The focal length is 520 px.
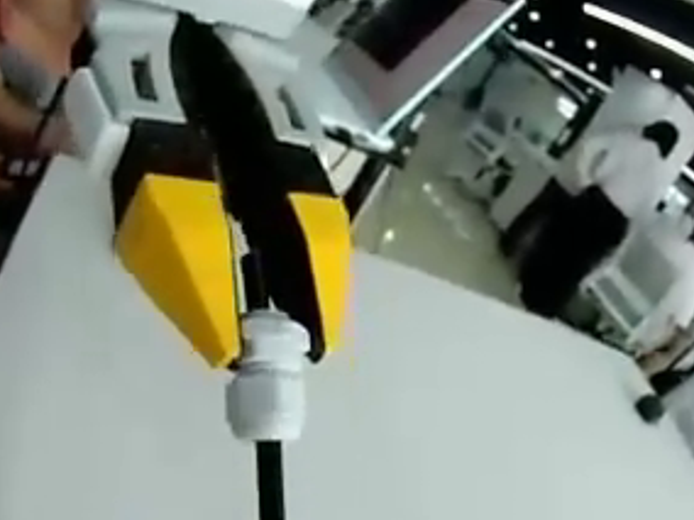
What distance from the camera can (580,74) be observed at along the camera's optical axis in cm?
440.8

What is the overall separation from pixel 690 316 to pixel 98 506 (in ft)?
10.597

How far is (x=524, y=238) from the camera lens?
344.1 cm

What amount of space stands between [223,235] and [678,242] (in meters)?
3.120

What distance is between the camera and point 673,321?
2.590 meters

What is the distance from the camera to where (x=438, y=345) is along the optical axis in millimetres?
602

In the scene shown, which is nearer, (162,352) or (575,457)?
(162,352)

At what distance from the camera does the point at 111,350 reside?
1.107 ft

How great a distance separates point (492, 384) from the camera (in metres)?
0.601

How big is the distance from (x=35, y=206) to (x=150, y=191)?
0.378 metres

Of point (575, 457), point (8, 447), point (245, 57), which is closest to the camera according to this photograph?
point (245, 57)

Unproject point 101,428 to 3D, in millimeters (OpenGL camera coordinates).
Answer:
(-151, -105, -284)

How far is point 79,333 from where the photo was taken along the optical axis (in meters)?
0.332

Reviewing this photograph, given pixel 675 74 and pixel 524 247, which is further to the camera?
pixel 675 74

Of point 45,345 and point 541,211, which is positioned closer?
point 45,345

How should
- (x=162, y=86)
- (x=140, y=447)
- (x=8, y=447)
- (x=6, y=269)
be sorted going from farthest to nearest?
(x=6, y=269) → (x=140, y=447) → (x=8, y=447) → (x=162, y=86)

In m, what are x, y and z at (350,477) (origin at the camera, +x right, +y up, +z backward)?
(0.007, -0.163, -0.366)

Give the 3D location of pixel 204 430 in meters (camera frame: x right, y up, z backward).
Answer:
(-0.095, -0.116, -0.328)

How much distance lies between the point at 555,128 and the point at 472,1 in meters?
4.260

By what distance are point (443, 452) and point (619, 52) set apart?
5.146 m

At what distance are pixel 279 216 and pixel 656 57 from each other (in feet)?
17.376

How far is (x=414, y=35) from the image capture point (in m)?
0.644

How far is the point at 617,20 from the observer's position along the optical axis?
13.246ft
